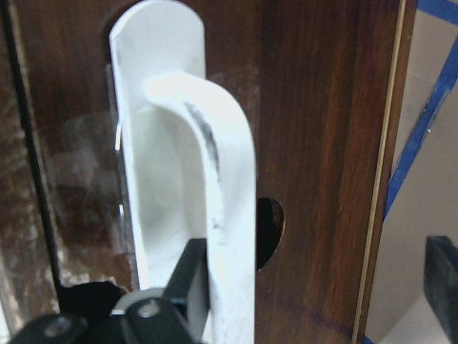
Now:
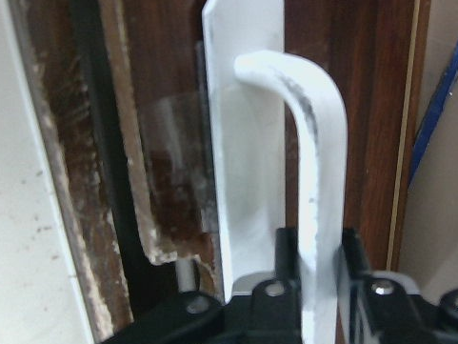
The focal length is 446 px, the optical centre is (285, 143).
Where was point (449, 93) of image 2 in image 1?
[428, 130]
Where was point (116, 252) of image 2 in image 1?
[55, 311]
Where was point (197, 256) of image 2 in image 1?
moved
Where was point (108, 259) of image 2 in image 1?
hidden
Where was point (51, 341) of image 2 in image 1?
out of view
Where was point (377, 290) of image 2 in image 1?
on the gripper
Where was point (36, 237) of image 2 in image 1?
out of view
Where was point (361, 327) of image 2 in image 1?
on the gripper
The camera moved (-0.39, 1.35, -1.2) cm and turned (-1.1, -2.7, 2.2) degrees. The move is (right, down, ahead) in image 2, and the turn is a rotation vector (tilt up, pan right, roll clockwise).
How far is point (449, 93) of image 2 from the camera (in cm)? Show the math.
In image 1: (428, 130)
Lens distortion: small
With the camera's turn undone = (428, 130) rotated by (1.1, 2.7, -2.2) degrees = (451, 115)
Disparity in y = 115 - 93 = 22 px
Pixels from centre = 115 - 143 = -28 px
Depth = (focal length * move down - pixels from centre * move ahead) / disparity = (446 * 1.35 - (-28) * (-1.2)) / 22 = (602.1 - 33.6) / 22 = 568.5 / 22 = 25.8 cm
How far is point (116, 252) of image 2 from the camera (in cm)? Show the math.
In image 1: (55, 311)
Lens distortion: small
With the camera's turn undone = (55, 311) rotated by (1.1, 2.7, -2.2) degrees = (89, 306)
Disparity in y = 306 - 252 = 54 px
Pixels from centre = 306 - 143 = 163 px
Depth = (focal length * move down - pixels from centre * move ahead) / disparity = (446 * 1.35 - 163 * (-1.2)) / 54 = (602.1 - (-195.6)) / 54 = 797.7 / 54 = 14.8 cm
